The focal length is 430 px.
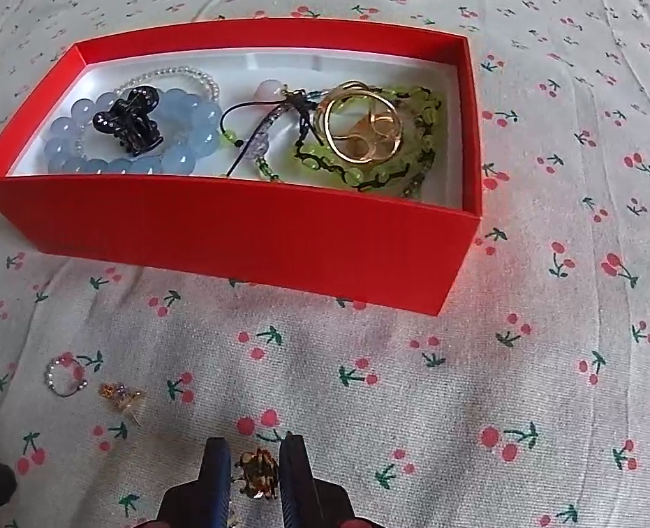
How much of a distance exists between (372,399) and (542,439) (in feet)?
0.190

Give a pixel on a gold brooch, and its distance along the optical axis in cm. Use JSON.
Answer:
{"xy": [257, 473], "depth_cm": 11.5}

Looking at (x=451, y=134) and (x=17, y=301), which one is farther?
(x=17, y=301)

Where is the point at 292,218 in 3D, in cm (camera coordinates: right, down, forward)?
(-0.9, -1.2, 11.5)

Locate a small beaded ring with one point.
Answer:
[65,375]

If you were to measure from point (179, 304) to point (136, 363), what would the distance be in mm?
27

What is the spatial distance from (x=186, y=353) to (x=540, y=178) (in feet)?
0.538

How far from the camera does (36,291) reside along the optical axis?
15.5 cm

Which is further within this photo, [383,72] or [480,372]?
[383,72]

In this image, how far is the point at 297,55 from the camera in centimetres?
16.0

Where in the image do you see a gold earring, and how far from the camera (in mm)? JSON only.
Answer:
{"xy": [119, 394], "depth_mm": 135}

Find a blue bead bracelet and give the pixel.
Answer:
(177,159)

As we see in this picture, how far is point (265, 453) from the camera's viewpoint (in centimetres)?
12.0

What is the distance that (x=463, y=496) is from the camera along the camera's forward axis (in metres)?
0.110

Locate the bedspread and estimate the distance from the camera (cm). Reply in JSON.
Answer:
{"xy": [603, 337], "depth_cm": 13.2}

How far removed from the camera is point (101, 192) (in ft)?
0.389

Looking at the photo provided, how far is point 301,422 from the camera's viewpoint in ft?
0.415

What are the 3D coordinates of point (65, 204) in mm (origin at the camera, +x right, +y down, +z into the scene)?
(-87, -24, 128)

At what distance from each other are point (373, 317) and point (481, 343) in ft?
0.125

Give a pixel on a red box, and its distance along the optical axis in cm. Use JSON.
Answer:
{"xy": [254, 239], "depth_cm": 12.8}

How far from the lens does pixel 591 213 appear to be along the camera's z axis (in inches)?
6.36

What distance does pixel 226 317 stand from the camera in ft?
0.477
